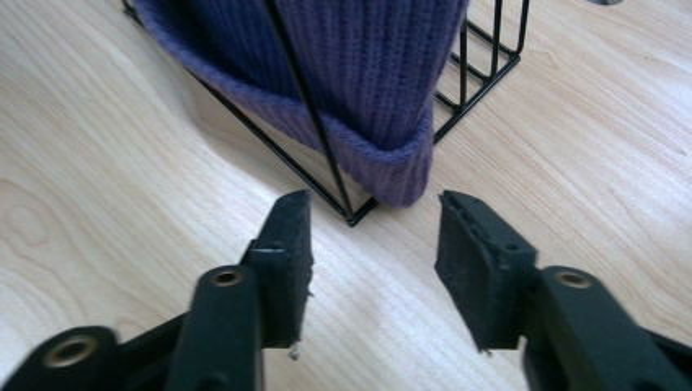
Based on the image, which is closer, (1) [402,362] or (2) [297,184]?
(1) [402,362]

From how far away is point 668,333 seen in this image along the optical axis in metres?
0.17

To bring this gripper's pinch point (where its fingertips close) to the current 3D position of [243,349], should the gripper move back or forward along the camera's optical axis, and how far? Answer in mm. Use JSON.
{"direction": "back", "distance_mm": 60}

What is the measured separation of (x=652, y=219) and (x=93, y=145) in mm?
301

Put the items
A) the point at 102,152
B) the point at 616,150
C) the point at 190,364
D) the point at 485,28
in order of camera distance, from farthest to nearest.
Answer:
the point at 485,28, the point at 616,150, the point at 102,152, the point at 190,364

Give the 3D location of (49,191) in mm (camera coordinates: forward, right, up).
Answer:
(170, -143, 2)

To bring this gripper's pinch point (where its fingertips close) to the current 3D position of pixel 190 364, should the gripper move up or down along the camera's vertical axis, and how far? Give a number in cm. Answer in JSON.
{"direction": "down", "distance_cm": 1.8}

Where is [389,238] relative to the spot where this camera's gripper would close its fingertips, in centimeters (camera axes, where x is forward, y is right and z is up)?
(6.4, 1.3, -1.5)

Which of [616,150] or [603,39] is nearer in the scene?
[616,150]

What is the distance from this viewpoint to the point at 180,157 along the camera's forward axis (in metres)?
0.18

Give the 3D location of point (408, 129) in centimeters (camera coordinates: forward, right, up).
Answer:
(12.2, 2.2, 2.3)

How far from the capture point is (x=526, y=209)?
189 millimetres

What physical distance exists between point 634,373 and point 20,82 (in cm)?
27.2

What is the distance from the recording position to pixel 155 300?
0.16m

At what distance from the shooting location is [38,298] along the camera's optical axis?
15.2cm

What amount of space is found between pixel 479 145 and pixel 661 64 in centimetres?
15.7

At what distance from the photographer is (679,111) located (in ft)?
0.74

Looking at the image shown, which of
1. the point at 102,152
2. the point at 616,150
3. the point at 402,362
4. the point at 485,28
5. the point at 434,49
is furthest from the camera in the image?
the point at 485,28

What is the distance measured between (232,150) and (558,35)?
0.23 m

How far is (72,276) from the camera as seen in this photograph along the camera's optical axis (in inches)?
6.17

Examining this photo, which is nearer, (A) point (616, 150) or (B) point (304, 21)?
(B) point (304, 21)

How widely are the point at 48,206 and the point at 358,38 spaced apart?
0.553 ft

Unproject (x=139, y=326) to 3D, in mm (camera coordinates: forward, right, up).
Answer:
(152, -89, -57)

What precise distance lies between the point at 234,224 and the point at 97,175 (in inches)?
2.90

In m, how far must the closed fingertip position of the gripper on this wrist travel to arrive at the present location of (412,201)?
0.06

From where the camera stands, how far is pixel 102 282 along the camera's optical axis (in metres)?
0.16

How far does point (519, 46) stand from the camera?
0.747ft
